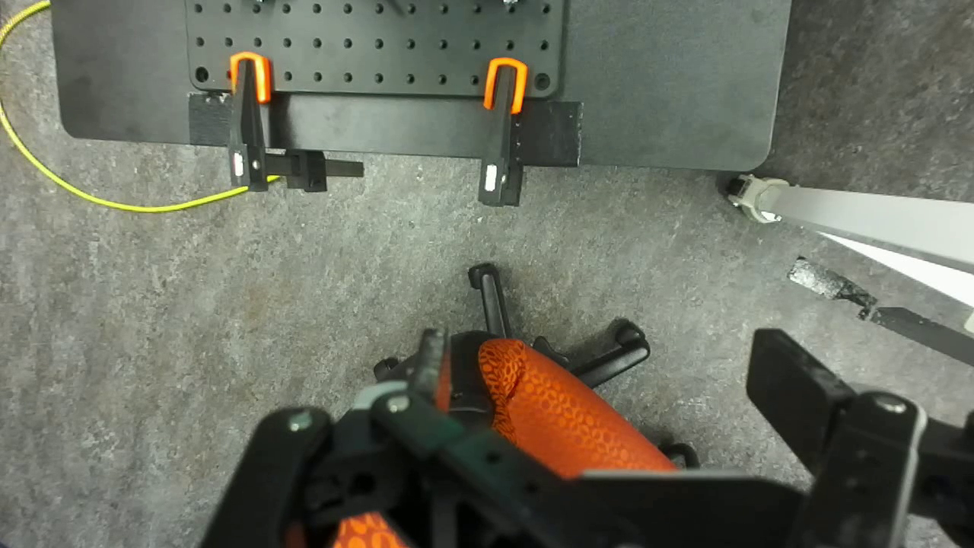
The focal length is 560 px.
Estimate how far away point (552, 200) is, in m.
1.18
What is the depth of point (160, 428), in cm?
146.7
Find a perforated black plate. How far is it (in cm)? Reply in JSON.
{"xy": [343, 46], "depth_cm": 44.4}
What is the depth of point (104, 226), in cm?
137.6
